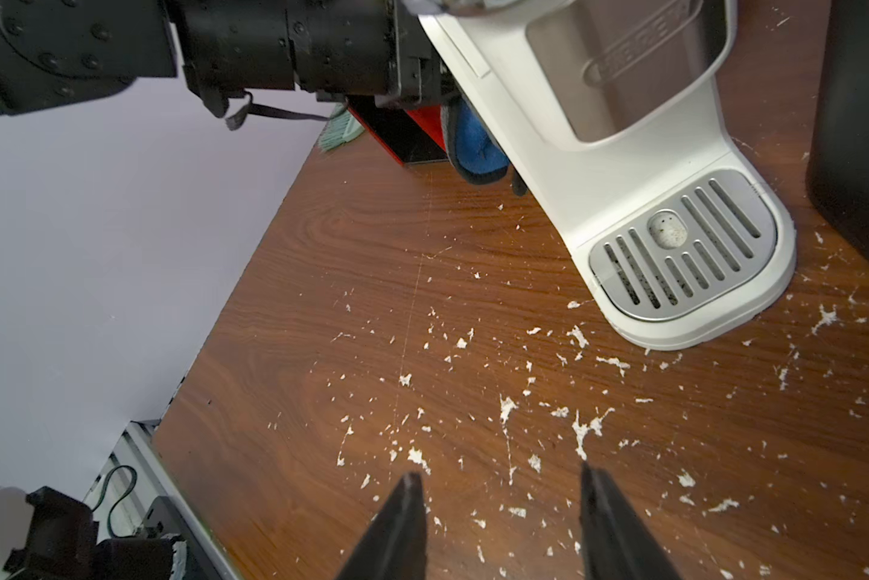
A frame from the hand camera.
Viewed in portrait after a clockwise quarter-turn, does the white machine at <568, 1> lie toward the bottom or top?
Answer:
bottom
Of the two upright gridlines in a rule-of-thirds overlay, which one, left or right, is closer to the drip tray at <697, 245>?
Answer:
right
